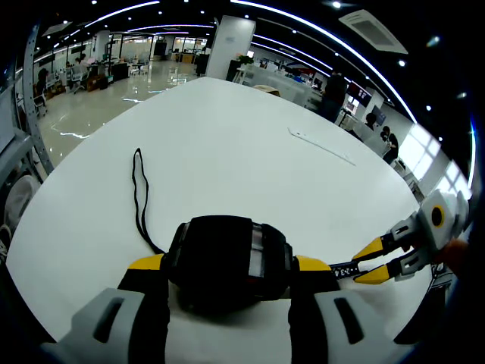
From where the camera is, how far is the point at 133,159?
0.649 ft

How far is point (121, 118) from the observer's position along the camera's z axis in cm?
27.8

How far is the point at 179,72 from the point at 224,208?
559.6 centimetres

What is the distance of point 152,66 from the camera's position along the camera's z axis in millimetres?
4026

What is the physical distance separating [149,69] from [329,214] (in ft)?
19.752

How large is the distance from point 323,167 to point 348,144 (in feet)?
1.689

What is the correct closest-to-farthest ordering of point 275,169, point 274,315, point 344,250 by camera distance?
point 274,315, point 344,250, point 275,169

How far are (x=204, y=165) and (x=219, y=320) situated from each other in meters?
0.204

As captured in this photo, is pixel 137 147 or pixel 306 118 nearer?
pixel 137 147

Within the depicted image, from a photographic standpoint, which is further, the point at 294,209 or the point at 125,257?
the point at 294,209

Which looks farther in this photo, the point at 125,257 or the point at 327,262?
the point at 327,262

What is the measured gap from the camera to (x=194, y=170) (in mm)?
227

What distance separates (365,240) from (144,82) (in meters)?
4.539

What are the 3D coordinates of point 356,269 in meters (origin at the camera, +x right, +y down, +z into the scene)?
(0.152, 0.105, 0.137)

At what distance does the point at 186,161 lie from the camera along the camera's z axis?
0.236m

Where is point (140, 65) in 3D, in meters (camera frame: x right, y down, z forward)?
(-3.051, -3.868, 3.405)

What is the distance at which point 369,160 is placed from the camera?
65.3 centimetres

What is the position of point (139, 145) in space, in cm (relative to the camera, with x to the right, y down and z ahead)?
(-16.2, -6.9, 23.3)

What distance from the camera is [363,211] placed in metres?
0.282

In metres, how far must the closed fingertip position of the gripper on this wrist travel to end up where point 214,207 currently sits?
0.088

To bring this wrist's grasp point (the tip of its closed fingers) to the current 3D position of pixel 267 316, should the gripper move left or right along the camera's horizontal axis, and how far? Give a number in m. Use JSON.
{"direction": "right", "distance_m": 0.027}

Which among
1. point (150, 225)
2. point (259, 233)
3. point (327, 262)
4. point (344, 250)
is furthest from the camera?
point (344, 250)

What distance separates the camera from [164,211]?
0.168m

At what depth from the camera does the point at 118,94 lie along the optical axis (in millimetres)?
2146

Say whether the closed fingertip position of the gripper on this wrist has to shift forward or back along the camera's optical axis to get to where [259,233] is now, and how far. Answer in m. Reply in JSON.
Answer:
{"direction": "back", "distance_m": 0.031}

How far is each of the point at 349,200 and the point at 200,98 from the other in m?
0.518

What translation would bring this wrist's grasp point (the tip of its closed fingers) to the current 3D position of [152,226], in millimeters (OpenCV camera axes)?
(-92, -15, 35)
